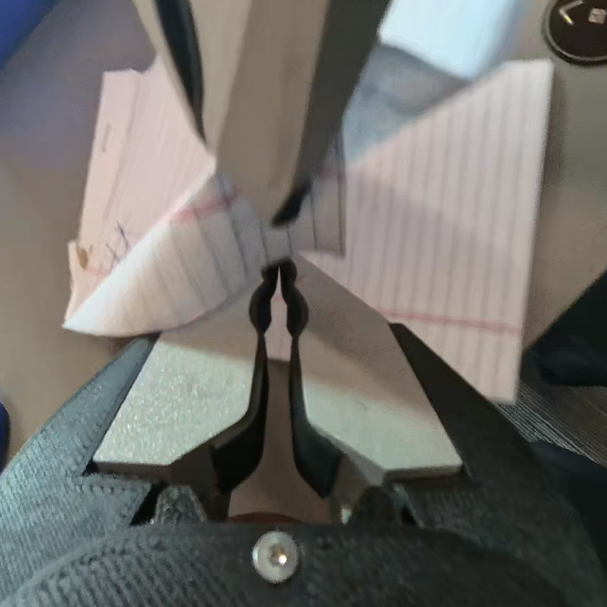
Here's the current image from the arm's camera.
depth margin the surface at (113, 338) over the surface at (370, 449) = 12.0 centimeters.
the surface at (331, 260) depth from viewpoint = 16.5 centimeters.
viewer distance to the surface at (510, 345) = 15.2 centimeters.
3D distance between the surface at (113, 338) and the surface at (370, 449) = 16.1 centimeters.
the surface at (262, 544) camera range = 5.3 centimeters.
camera-to-surface at (303, 520) distance = 16.7 centimeters.
true distance the surface at (303, 520) to the surface at (523, 93) = 19.3 centimeters.
